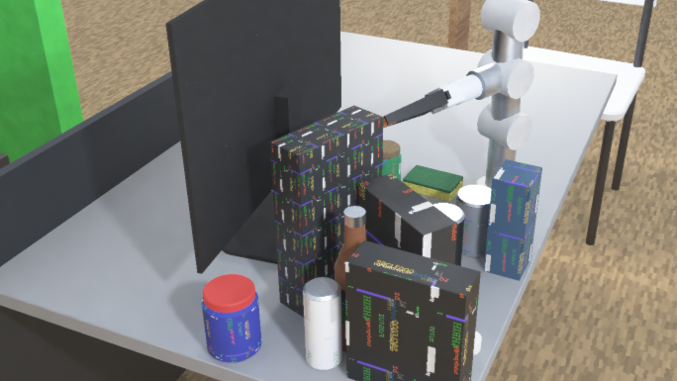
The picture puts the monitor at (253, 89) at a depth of 1.25 m.
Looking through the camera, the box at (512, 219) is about 1.29 m away.
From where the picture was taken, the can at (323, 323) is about 1.12 m away.
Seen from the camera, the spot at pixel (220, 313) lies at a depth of 1.14 m.
